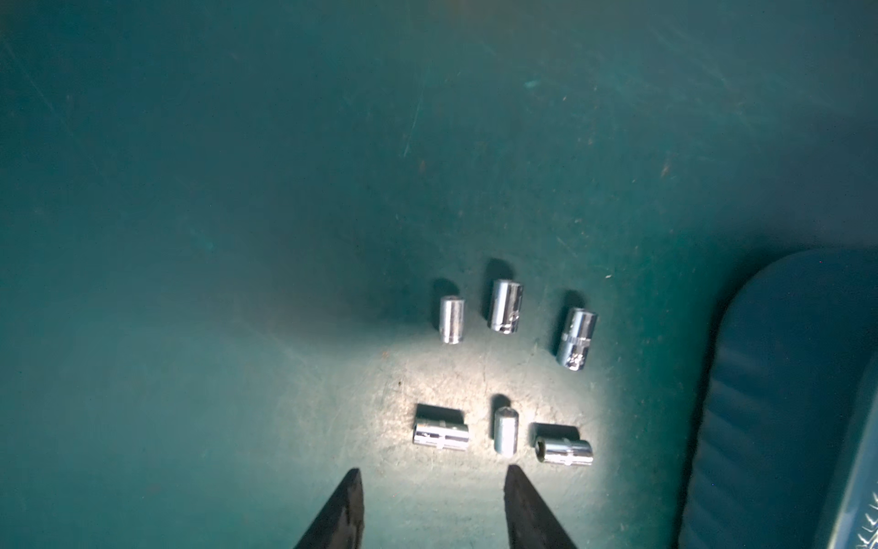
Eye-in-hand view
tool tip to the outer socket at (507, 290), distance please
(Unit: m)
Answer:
Estimated at 0.067 m.
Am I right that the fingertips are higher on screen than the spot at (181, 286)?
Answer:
No.
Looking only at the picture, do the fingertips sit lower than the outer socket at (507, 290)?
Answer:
Yes.
